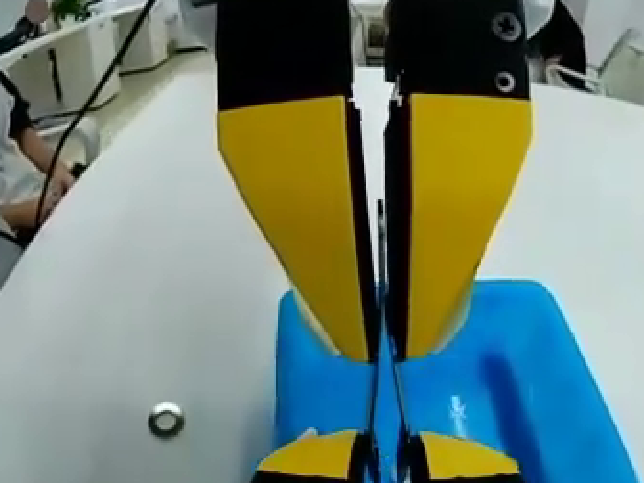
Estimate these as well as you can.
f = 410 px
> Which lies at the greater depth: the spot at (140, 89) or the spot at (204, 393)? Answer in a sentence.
It's the spot at (140, 89).
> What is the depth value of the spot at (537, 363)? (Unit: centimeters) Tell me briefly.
Approximately 15.9 centimeters.
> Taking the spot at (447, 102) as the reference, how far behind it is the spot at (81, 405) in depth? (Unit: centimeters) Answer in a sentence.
I'd say 11.8 centimeters.
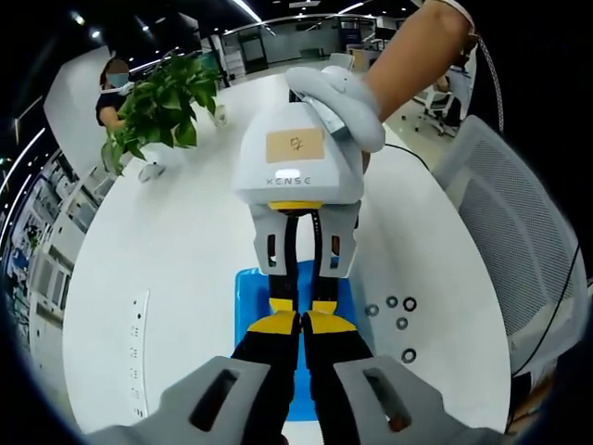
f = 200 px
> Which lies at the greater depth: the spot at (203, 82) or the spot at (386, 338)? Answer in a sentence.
It's the spot at (203, 82).
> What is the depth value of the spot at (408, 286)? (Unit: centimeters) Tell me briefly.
Approximately 21.7 centimeters.
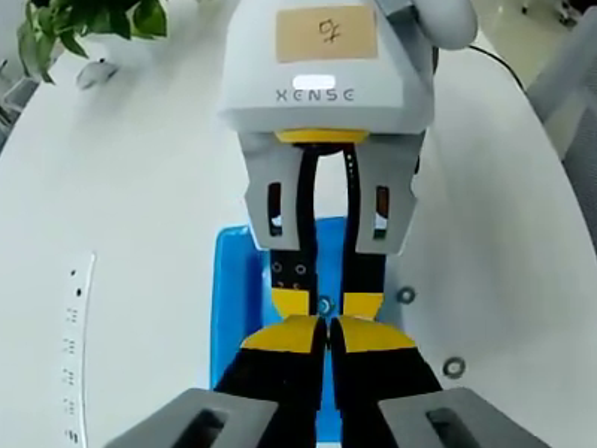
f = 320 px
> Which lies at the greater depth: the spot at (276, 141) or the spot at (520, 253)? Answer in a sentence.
It's the spot at (520, 253).
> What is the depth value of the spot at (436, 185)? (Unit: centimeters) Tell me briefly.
Approximately 28.7 centimeters.
